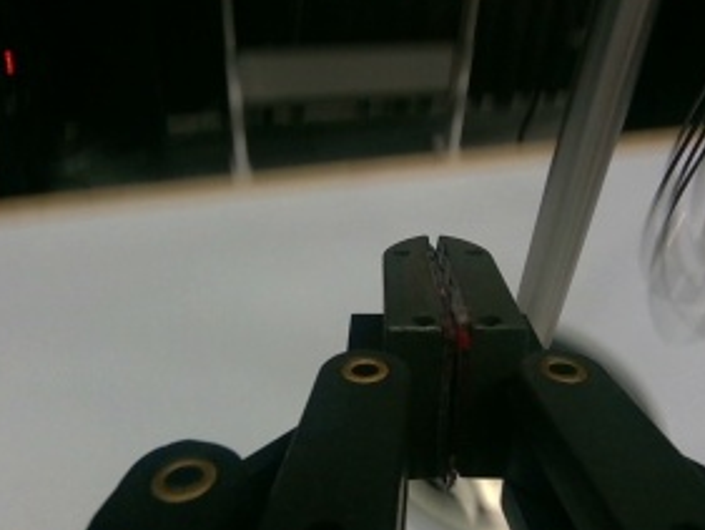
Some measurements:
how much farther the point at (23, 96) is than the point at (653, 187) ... 120cm.
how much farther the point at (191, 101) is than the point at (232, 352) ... 154cm.
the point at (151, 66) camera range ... 149cm.
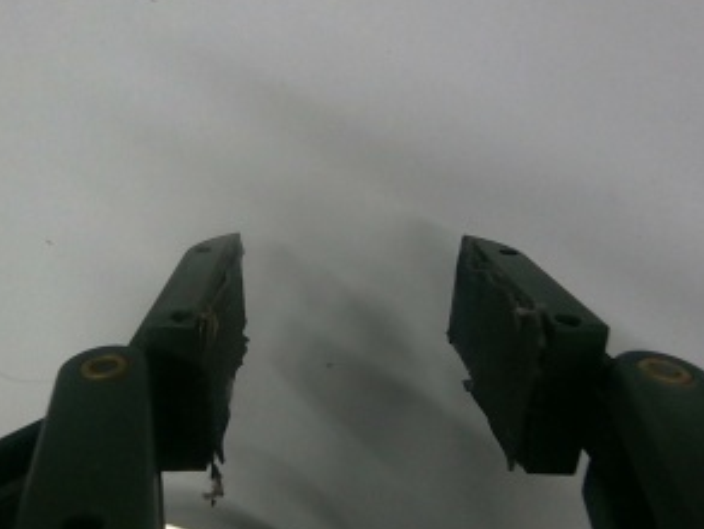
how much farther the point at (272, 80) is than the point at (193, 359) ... 8cm.
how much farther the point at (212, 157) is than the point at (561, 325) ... 6cm.
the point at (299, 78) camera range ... 15cm.
